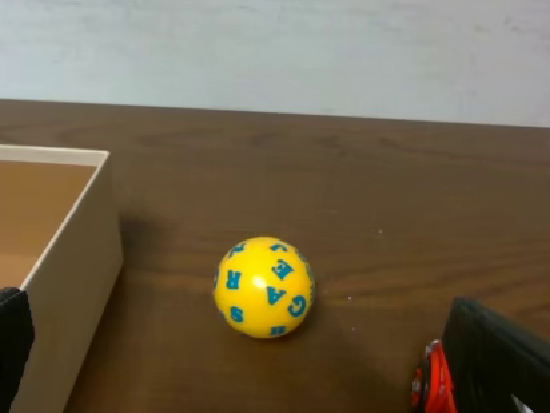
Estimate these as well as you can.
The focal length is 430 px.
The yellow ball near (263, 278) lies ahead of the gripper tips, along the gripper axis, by 0.14 metres.
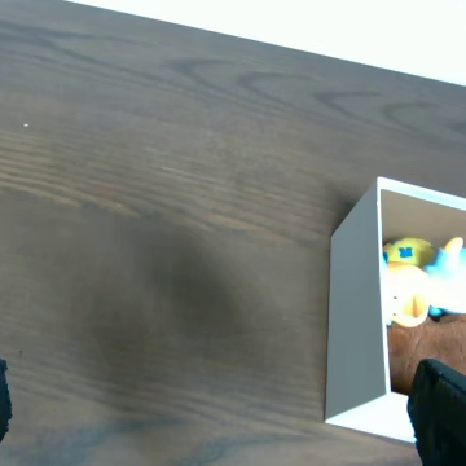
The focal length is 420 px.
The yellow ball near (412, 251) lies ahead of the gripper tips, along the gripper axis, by 0.26 metres.
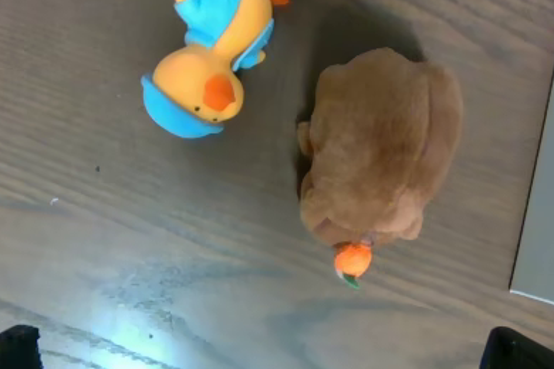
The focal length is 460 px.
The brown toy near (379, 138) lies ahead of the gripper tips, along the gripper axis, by 0.14 metres.
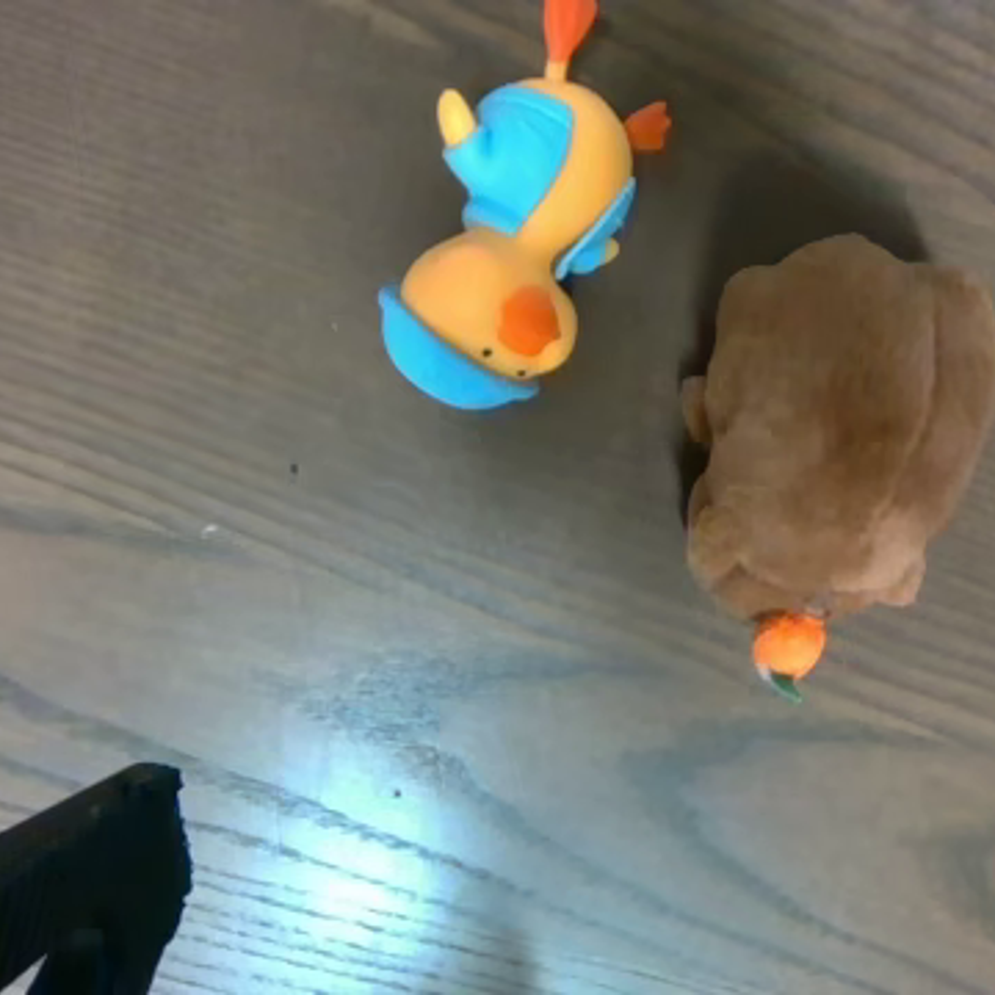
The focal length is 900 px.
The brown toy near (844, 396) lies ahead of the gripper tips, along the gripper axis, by 0.14 metres.
